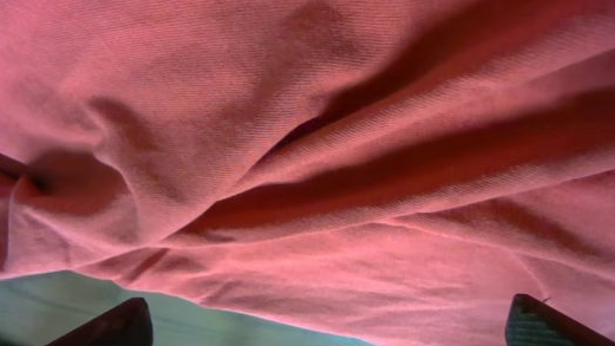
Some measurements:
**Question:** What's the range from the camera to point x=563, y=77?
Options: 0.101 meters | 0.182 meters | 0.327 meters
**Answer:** 0.101 meters

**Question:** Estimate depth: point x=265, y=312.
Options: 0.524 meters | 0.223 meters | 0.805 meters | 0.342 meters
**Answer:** 0.223 meters

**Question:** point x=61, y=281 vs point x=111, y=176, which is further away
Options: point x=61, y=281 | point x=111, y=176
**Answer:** point x=61, y=281

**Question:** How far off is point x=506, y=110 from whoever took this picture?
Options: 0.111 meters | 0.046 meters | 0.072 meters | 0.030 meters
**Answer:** 0.111 meters

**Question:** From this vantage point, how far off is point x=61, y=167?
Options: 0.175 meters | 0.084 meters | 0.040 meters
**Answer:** 0.175 meters

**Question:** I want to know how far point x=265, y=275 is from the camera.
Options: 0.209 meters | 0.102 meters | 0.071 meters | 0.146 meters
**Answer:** 0.209 meters

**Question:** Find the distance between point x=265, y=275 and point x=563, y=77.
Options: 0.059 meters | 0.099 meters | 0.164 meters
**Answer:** 0.164 meters

